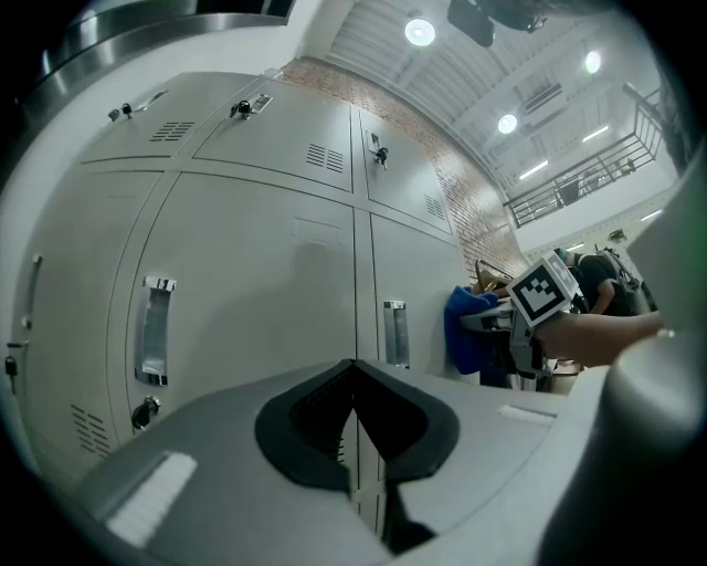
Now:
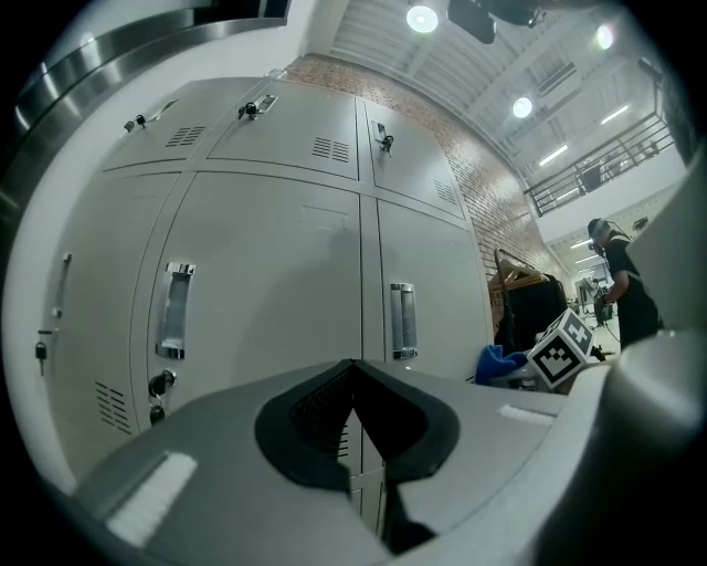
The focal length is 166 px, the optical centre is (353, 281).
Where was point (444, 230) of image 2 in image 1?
[433, 245]
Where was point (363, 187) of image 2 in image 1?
[357, 200]
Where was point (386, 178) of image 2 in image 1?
[379, 191]
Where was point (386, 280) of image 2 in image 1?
[379, 297]
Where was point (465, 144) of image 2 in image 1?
[449, 156]
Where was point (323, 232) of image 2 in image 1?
[316, 247]
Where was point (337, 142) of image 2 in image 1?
[331, 150]
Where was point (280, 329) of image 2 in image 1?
[270, 353]
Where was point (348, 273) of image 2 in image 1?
[342, 291]
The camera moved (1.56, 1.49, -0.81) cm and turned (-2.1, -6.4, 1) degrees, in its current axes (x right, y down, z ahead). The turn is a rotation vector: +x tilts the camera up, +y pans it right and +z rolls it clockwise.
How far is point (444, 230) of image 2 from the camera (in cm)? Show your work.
Same point in image 1: (433, 245)
Lens distortion: too large to triangulate
Depth by eye ≈ 31.5 cm
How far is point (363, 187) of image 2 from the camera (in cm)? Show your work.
Same point in image 1: (357, 200)
Lens distortion: too large to triangulate
Depth by eye ≈ 26.5 cm
